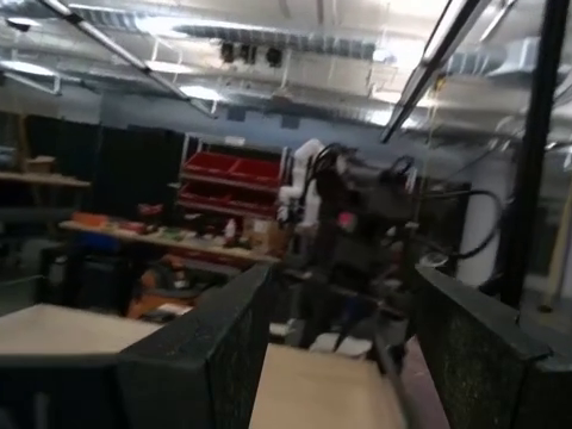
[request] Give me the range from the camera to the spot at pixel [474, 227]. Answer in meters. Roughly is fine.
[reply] Roughly 4.4 meters.
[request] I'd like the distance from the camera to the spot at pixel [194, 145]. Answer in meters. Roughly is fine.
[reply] Roughly 4.1 meters from the viewpoint.
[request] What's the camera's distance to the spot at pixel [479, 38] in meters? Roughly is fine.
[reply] Around 3.1 meters.
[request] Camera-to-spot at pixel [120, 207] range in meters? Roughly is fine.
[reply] I'd say 3.9 meters.
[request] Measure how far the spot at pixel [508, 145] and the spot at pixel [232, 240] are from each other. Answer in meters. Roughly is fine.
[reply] My estimate is 3.4 meters.
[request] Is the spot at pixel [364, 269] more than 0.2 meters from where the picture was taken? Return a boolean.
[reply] True
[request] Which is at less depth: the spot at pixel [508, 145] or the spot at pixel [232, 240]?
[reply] The spot at pixel [232, 240] sits closer.
